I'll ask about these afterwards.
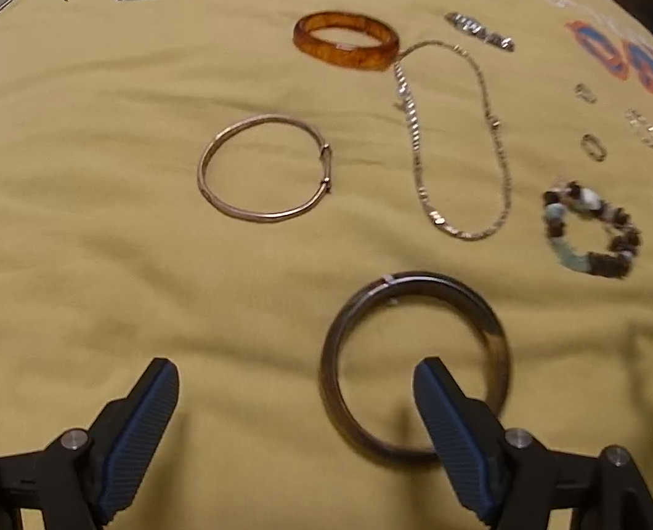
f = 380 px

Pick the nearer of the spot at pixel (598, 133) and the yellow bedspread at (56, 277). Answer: the yellow bedspread at (56, 277)
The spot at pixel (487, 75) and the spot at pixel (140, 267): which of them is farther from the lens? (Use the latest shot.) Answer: the spot at pixel (487, 75)
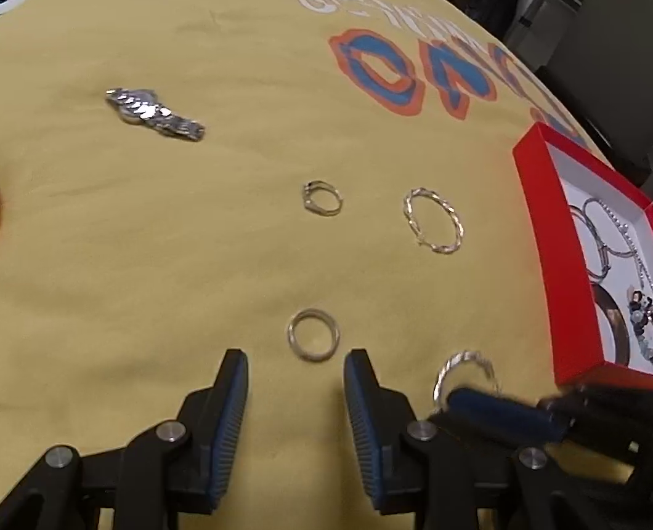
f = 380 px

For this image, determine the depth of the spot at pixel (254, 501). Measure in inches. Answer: roughly 4.3 inches
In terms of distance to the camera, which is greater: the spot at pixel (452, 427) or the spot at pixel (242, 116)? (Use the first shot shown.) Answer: the spot at pixel (242, 116)
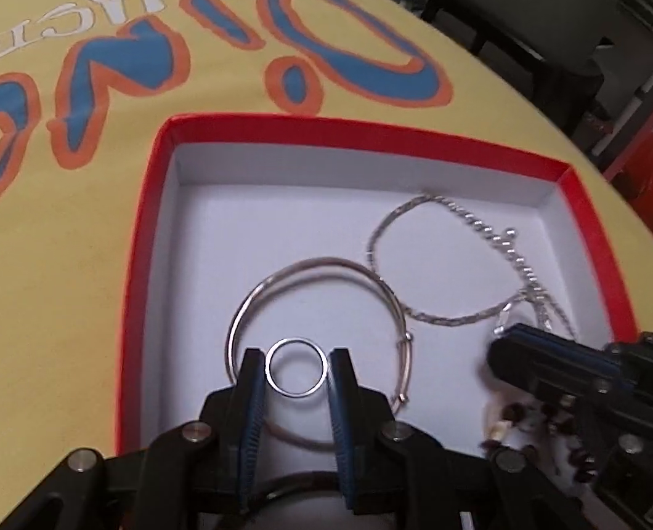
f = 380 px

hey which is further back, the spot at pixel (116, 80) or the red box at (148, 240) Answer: the spot at pixel (116, 80)
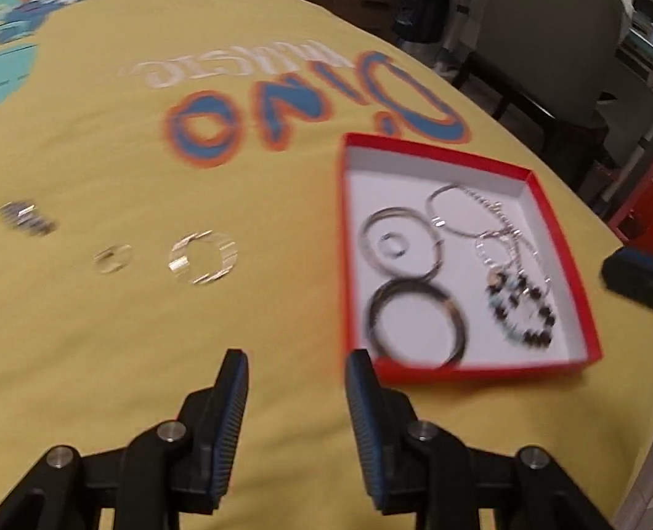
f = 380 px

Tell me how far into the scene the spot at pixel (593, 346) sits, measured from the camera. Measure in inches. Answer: roughly 9.4 inches
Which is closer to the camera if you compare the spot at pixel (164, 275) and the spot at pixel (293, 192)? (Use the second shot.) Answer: the spot at pixel (164, 275)
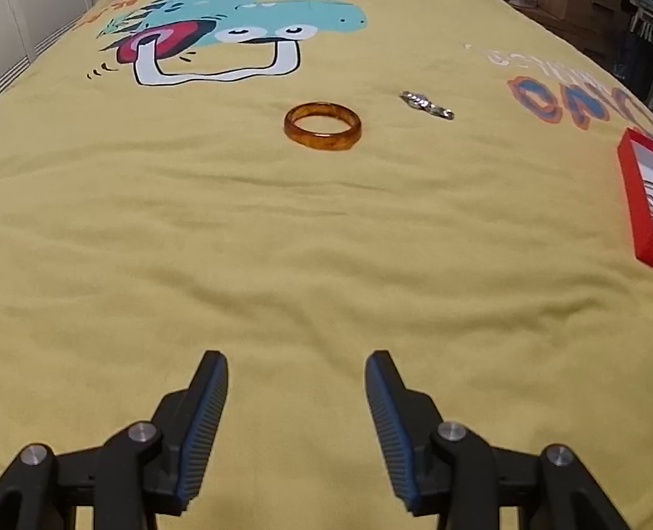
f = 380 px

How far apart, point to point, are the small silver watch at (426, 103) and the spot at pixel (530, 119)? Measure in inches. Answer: roughly 5.3 inches
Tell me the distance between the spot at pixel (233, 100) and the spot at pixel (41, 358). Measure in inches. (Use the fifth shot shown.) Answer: roughly 12.8 inches
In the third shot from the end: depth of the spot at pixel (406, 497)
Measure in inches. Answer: roughly 2.4 inches
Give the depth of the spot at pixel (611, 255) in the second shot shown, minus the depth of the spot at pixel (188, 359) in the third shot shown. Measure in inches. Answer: 5.9 inches
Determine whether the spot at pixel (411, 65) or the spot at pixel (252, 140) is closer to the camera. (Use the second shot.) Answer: the spot at pixel (252, 140)
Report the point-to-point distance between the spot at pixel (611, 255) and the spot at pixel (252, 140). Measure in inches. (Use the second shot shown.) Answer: roughly 12.5 inches
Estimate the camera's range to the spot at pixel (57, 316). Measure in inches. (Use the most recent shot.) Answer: roughly 9.0 inches
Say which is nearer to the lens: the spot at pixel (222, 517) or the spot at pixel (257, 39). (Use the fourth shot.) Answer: the spot at pixel (222, 517)
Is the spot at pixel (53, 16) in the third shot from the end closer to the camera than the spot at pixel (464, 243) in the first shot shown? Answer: no
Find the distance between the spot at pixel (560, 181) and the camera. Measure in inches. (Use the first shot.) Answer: roughly 7.2 inches
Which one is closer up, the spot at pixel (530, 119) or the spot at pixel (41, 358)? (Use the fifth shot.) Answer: the spot at pixel (41, 358)
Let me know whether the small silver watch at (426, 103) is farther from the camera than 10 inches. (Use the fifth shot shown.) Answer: yes
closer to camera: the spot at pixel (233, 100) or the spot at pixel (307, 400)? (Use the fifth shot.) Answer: the spot at pixel (307, 400)
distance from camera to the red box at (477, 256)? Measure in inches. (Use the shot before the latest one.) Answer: roughly 12.1 inches
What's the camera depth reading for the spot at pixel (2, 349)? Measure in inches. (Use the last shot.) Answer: roughly 8.2 inches
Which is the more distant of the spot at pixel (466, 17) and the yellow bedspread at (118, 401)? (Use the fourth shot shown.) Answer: the spot at pixel (466, 17)
